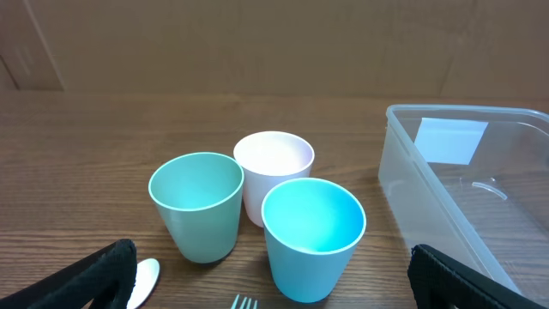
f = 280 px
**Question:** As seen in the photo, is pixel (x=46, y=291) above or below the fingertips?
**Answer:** below

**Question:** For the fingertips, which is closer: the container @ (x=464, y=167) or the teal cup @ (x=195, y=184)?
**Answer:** teal cup

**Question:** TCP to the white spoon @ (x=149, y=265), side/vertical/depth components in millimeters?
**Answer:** 114 to the left / 128 down / 111 forward

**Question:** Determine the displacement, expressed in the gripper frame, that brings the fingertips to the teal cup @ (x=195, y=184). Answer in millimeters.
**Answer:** 79 to the left / 75 down / 165 forward

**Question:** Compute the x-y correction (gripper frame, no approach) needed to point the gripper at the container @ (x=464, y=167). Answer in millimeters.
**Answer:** 251 to the right / 104 down

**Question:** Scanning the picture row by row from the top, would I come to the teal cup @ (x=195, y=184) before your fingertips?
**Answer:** yes

